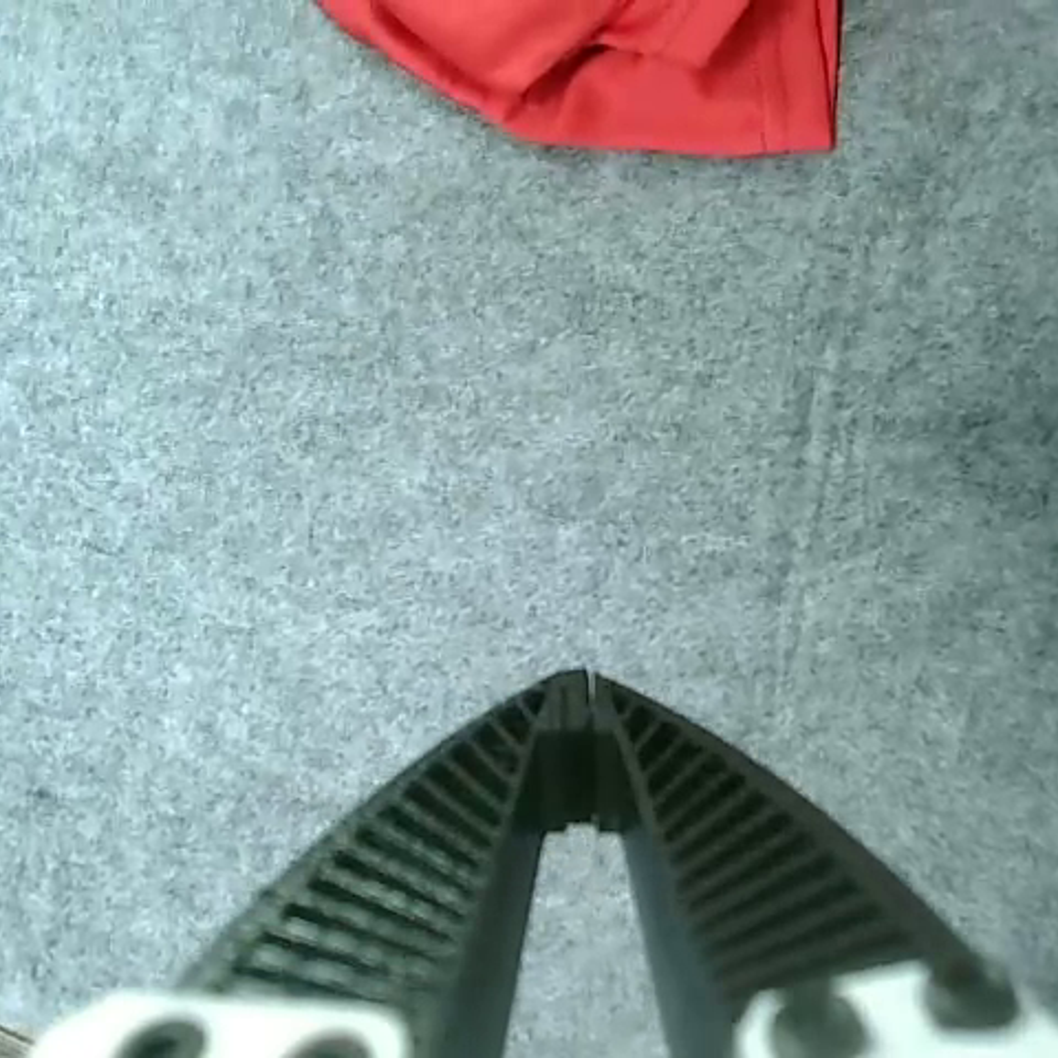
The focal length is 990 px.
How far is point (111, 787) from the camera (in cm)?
30.9
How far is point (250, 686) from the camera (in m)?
0.298
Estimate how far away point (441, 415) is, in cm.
28.4
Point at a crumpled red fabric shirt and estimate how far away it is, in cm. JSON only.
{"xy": [611, 67], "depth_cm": 25.9}
